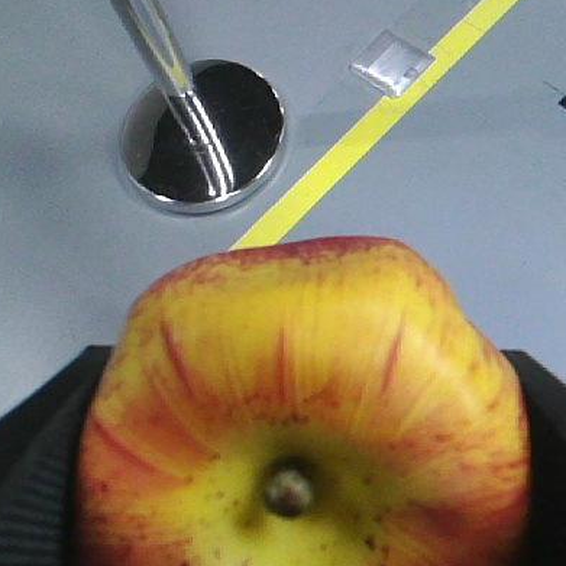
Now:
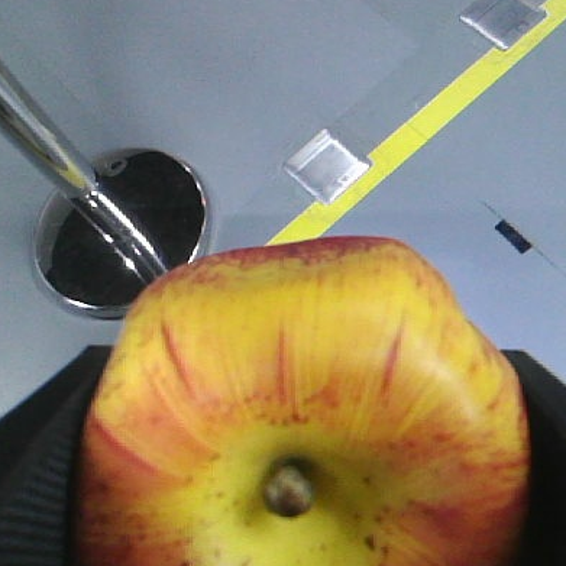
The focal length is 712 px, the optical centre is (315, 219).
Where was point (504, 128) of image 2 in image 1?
[556, 16]
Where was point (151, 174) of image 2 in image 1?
[227, 83]
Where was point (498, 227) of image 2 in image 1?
[562, 103]
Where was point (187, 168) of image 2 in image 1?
[260, 75]
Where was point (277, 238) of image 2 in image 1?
[353, 130]
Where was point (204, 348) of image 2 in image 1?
moved
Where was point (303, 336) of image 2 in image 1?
moved
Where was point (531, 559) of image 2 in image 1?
on the gripper
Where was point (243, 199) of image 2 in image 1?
[316, 99]
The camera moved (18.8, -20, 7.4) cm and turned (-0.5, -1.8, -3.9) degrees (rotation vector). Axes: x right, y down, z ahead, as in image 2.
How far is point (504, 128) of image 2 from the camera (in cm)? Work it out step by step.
Same point in image 1: (556, 16)
Lens distortion: small
Corrected for the turn = (556, 16) rotated by (0.5, 1.8, 3.9) degrees = (596, 25)
Disparity in y = 25 - 128 = -103 px
Pixels from centre = 25 - 219 = -194 px
Depth = (focal length * move down - pixels from centre * move ahead) / disparity = (712 * (-20) - (-194) * 7.4) / (-103) = (-14240 - (-1435.6)) / (-103) = -12804.4 / (-103) = 124.3 cm
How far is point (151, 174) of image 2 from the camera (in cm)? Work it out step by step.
Same point in image 1: (227, 83)
Lens distortion: small
Corrected for the turn = (227, 83) rotated by (0.5, 1.8, 3.9) degrees = (259, 72)
Disparity in x = 259 - 151 = 108 px
Pixels from centre = 259 - 315 = -56 px
Depth = (focal length * move right - pixels from centre * move ahead) / disparity = (712 * 18.8 - (-56) * 7.4) / 108 = (13385.6 - (-414.4)) / 108 = 13800 / 108 = 127.8 cm
